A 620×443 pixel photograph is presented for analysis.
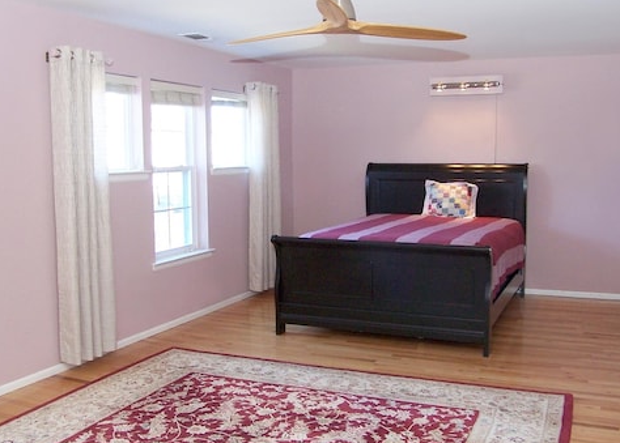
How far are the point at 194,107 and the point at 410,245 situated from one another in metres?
2.32

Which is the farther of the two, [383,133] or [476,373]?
[383,133]

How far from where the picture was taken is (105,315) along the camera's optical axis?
14.5ft

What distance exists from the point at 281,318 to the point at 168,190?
4.82 feet

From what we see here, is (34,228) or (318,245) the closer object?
(34,228)

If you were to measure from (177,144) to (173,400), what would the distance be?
2.45 meters

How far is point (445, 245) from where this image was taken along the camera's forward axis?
446cm

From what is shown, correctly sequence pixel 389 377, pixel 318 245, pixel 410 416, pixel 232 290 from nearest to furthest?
pixel 410 416 < pixel 389 377 < pixel 318 245 < pixel 232 290

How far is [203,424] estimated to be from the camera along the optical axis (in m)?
3.40

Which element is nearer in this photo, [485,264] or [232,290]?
[485,264]

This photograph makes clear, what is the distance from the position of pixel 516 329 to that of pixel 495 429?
1938mm

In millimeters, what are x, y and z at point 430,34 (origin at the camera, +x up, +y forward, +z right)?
(940, 3149, 608)

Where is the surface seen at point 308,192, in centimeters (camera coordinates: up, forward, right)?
(33, 723, -2)

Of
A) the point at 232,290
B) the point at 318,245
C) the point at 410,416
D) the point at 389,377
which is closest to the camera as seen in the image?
the point at 410,416

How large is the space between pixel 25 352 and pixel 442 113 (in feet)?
14.4

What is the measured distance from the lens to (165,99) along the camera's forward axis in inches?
207

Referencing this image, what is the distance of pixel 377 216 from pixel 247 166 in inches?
54.1

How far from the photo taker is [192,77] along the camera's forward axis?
18.0ft

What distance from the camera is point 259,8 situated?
13.3 feet

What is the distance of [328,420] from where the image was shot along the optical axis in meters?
3.41

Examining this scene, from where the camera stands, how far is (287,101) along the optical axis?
7.06m

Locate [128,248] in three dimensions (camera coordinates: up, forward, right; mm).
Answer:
(-205, 4850, -1351)

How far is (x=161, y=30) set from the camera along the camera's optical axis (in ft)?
15.8
